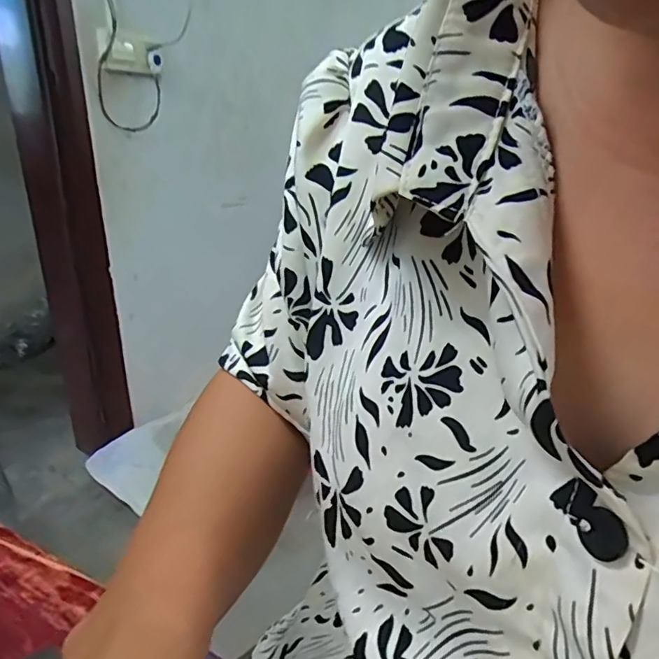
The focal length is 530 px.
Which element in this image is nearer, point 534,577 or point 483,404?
point 534,577

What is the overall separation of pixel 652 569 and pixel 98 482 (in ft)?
5.344

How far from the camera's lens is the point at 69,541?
1.384 m

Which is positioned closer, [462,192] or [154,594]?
[462,192]

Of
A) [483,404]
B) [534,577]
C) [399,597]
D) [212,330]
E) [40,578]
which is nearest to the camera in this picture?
[534,577]

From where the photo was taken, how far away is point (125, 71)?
1326 mm

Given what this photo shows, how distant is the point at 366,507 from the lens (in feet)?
0.634

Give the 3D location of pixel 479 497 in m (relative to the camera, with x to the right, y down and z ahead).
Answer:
(0.045, 0.050, 0.158)

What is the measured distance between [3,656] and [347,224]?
25.8cm

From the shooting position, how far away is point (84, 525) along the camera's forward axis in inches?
56.54

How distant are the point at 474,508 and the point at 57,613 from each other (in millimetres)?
239

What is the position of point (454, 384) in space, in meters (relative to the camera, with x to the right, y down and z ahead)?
(0.041, 0.018, 0.172)

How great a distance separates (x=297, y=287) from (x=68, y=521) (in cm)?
143.4

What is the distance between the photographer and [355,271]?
223 millimetres

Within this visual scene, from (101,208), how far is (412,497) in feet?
4.654

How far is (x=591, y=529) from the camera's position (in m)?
0.128

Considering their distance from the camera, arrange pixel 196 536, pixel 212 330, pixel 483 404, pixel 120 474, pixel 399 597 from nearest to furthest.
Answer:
pixel 483 404 < pixel 399 597 < pixel 196 536 < pixel 120 474 < pixel 212 330

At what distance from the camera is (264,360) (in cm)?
29.3

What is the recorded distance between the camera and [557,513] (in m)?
0.138

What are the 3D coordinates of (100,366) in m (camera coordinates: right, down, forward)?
(-0.664, 0.106, 1.531)

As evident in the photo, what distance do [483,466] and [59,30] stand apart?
4.616ft

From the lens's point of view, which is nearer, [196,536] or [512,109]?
[512,109]

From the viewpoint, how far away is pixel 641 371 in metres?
0.130
